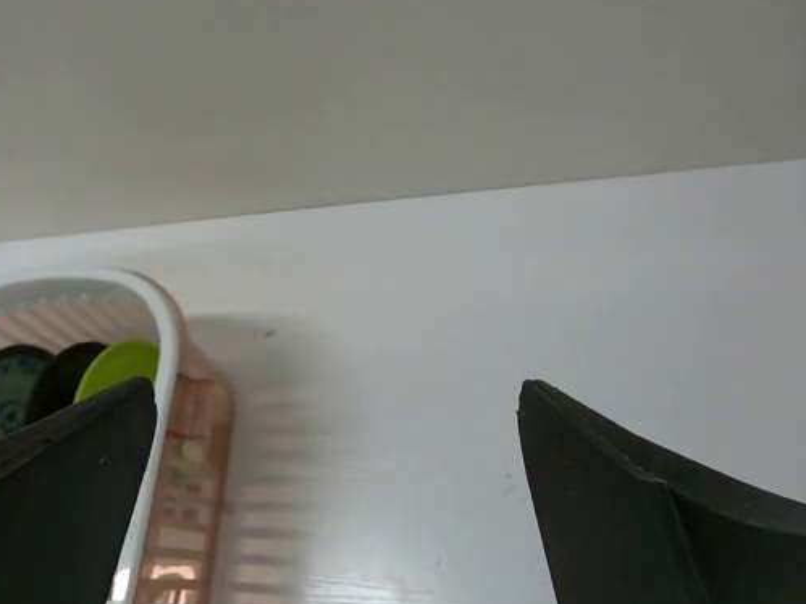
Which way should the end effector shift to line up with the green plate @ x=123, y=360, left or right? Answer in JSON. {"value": "left"}
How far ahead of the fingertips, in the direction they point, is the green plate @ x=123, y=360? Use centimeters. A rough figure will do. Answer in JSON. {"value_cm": 22}
